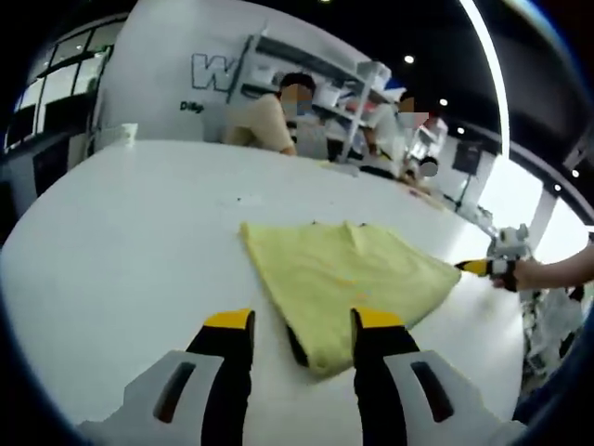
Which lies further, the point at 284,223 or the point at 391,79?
the point at 391,79

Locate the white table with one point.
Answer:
(121, 233)

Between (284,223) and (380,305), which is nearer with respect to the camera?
(380,305)

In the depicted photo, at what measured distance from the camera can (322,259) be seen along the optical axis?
0.259m

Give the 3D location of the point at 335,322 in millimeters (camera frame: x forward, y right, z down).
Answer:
(169, 32, 93)

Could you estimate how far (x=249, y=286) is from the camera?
0.190 meters

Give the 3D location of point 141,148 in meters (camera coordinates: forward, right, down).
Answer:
(0.506, -0.587, -0.278)

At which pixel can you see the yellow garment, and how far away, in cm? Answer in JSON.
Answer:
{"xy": [347, 279], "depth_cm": 23.7}

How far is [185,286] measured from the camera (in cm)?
16.0

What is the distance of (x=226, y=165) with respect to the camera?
533mm

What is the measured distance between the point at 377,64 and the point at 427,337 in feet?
10.245

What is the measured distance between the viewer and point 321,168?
89.1 cm

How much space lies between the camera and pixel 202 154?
58.5cm

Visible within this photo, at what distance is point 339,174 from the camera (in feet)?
2.984

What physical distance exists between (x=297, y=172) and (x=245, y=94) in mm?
2019

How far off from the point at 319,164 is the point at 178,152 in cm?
65.8

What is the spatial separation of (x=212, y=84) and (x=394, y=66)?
3.223 meters

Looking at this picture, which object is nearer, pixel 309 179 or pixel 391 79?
pixel 309 179

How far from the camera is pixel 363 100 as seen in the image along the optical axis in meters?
2.172
